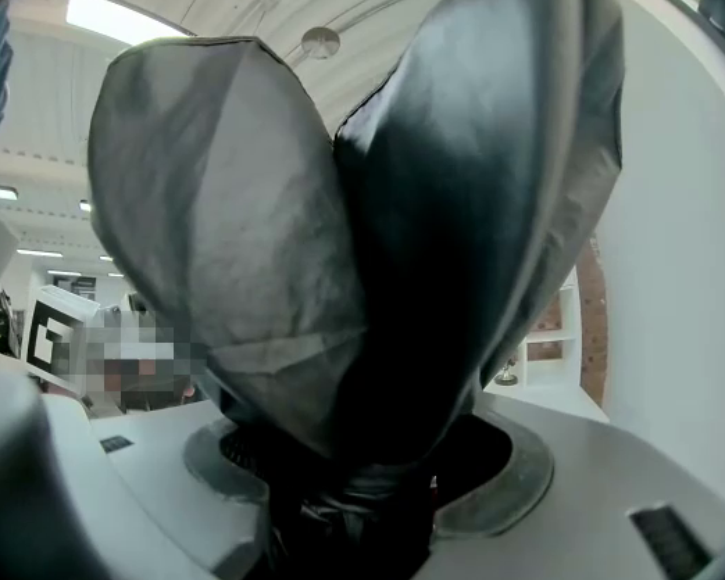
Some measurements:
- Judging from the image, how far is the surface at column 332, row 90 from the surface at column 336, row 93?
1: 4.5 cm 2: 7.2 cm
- 1
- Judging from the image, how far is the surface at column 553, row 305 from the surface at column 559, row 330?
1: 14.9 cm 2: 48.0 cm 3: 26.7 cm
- 1
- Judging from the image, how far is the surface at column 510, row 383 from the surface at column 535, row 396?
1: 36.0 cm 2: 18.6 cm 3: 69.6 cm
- 2
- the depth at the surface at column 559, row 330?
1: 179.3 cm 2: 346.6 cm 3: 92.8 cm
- 3
